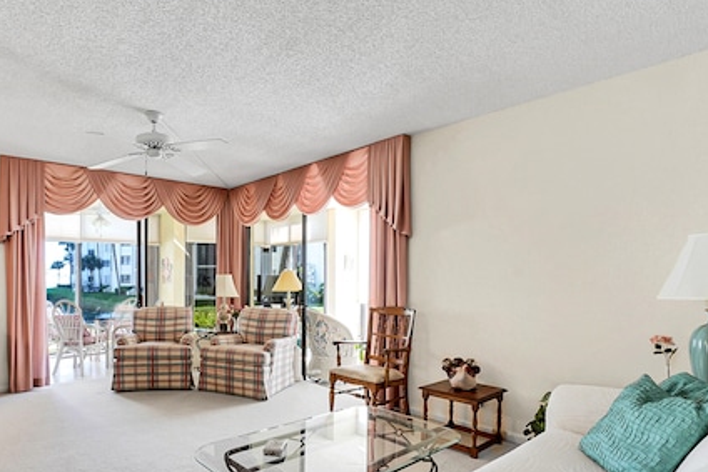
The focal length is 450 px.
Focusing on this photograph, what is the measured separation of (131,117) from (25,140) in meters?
1.35

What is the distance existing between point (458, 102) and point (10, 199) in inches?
176

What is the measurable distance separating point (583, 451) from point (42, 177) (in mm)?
5339

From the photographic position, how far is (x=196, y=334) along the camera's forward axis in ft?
16.4

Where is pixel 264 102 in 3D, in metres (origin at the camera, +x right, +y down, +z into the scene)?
(-0.69, -0.98, 3.42)

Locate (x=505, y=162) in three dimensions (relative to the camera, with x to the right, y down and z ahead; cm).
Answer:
(111, -54, 374)

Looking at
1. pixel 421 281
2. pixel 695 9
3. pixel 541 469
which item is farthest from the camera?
pixel 421 281

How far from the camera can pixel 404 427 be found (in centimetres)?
274

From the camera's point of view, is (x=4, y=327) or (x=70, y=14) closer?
(x=70, y=14)

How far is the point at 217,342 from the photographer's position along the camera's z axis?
502 centimetres

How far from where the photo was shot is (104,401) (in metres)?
4.06

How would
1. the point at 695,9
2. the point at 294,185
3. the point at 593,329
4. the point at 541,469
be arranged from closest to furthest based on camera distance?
1. the point at 541,469
2. the point at 695,9
3. the point at 593,329
4. the point at 294,185

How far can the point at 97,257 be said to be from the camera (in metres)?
6.33

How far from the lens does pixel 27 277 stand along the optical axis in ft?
14.6

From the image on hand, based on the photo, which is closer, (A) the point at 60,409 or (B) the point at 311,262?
(A) the point at 60,409

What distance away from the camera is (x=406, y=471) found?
9.50 feet

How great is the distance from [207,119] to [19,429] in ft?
9.73

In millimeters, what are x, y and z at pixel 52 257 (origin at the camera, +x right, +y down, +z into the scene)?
(-4320, 303, 5918)

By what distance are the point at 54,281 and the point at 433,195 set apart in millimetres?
5330

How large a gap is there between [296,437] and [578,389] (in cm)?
154

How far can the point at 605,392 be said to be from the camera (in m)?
2.45

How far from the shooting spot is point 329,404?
410 centimetres
